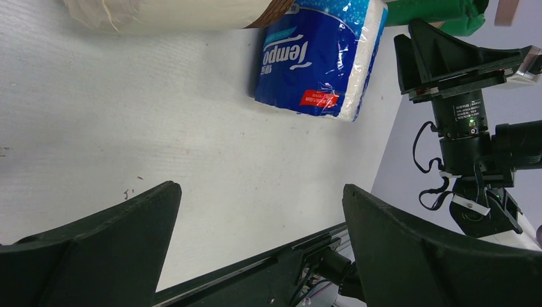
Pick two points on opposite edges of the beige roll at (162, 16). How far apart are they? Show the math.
Physical size ≈ 11.5 cm
Edges: (73, 16), (280, 16)
Size in the image = 280 - 73 = 207 px
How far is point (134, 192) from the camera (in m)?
0.23
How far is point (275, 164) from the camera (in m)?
0.37
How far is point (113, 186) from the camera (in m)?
0.21
